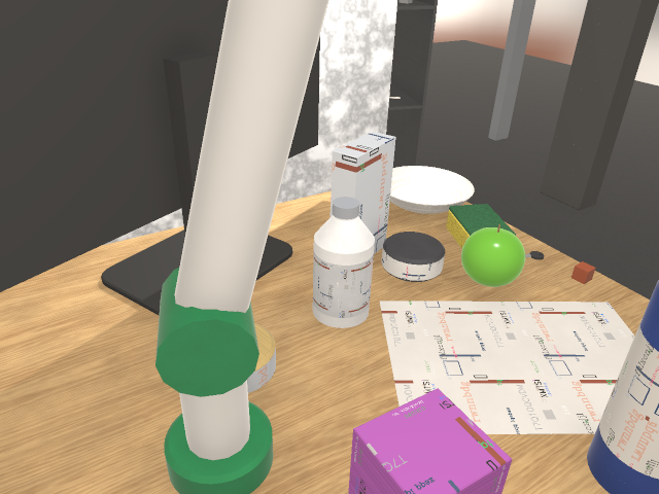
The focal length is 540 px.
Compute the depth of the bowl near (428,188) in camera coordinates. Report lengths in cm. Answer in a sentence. It's roughly 97 centimeters from the lens.
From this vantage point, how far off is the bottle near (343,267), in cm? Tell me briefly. Estimated at 59 centimeters.
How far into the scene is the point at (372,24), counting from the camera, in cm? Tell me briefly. Somewhere near 98 centimeters.
